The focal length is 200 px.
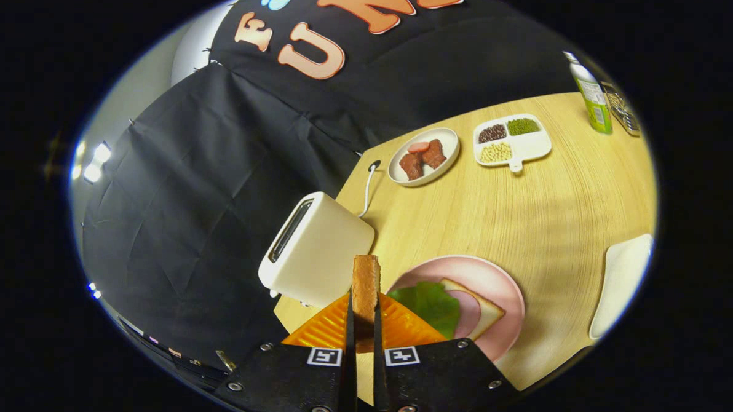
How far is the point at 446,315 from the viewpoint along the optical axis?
196 millimetres

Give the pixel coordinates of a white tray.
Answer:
(624,278)

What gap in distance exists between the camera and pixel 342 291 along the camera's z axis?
1.148 feet

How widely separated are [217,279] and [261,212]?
1.424 feet

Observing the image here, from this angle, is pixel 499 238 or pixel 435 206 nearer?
pixel 499 238

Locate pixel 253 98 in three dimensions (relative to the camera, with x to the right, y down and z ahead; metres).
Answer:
(-0.600, -0.667, 0.809)

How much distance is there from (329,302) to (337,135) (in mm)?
960

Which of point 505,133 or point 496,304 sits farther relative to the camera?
point 505,133

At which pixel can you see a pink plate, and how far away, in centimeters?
(501, 278), 18.3 centimeters

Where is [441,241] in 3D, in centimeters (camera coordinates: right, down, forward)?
(12.3, 6.6, 30.8)

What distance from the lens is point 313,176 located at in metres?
1.043

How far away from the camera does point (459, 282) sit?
0.227m

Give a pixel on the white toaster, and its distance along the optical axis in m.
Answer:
(315, 247), 0.322 m

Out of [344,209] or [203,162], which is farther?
[203,162]

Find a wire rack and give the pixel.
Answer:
(624,110)

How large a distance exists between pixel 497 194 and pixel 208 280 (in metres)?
1.101

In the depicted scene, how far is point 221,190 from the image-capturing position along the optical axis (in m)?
0.747

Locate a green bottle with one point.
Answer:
(593,97)

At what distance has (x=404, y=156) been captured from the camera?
53.2cm

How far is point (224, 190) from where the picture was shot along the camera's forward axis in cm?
75.5

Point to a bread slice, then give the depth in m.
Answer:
(489, 312), 0.170 m

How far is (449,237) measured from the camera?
302 mm

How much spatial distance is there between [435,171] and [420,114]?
0.476 m
